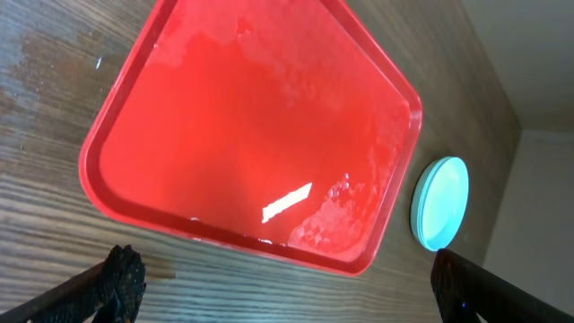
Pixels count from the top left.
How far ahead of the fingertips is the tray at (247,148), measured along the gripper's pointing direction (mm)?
The forward distance from the fingertips along the tool axis to the tray at (247,148) is 205 mm.

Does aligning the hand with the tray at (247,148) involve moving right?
No

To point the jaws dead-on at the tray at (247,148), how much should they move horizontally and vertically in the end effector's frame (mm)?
In the gripper's own frame, pointing the fingers straight at the tray at (247,148) calls for a shift of 40 mm left and 47 mm down.

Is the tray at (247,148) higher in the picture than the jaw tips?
Yes.

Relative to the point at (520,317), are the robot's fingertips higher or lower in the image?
The robot's fingertips are higher in the image.

